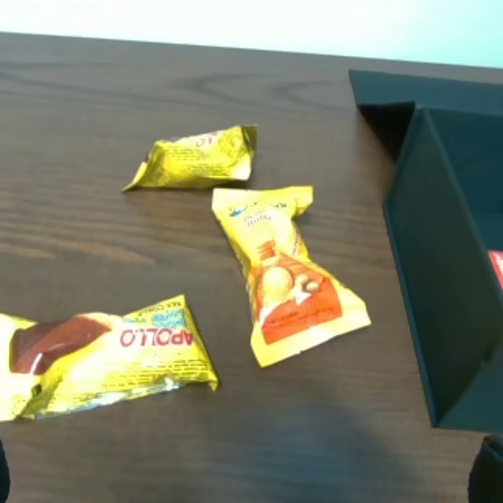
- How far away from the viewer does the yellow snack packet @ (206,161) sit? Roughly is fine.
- Approx. 36 centimetres.
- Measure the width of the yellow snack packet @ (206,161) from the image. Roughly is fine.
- Approx. 4 centimetres.
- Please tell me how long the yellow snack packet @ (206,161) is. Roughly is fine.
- Approx. 9 centimetres.
